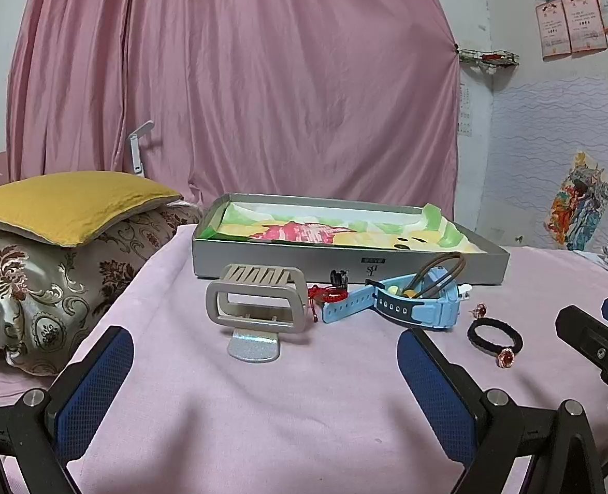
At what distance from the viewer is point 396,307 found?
0.236m

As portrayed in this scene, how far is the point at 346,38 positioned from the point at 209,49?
62.0 cm

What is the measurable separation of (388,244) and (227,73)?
1.214 meters

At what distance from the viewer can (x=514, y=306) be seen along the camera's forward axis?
280 mm

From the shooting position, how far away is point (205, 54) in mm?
1198

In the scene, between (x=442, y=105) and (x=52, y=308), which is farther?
(x=442, y=105)

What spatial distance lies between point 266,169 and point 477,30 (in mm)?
1386

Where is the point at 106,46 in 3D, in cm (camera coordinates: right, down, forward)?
(-92.1, -97.8, 108.8)

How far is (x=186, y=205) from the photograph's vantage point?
106.2cm

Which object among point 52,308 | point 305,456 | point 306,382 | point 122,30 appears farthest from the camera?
point 122,30

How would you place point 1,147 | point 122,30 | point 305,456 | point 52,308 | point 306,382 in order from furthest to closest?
point 1,147
point 122,30
point 52,308
point 306,382
point 305,456

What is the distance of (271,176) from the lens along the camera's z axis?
142.6 centimetres

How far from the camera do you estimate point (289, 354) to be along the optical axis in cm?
19.5

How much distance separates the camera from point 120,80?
1151mm

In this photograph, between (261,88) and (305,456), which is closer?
(305,456)

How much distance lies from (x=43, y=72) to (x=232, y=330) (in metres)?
1.864

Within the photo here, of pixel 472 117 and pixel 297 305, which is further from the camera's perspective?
pixel 472 117

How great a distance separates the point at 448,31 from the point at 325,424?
172.2 cm

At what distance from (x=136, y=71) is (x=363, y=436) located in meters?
1.624

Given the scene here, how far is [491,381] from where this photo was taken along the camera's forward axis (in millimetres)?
176

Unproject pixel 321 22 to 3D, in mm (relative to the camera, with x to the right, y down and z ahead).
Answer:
(111, -995, 1166)

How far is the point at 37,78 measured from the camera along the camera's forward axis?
1.078 metres

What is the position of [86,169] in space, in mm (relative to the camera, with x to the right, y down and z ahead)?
(-1089, -393, 1301)
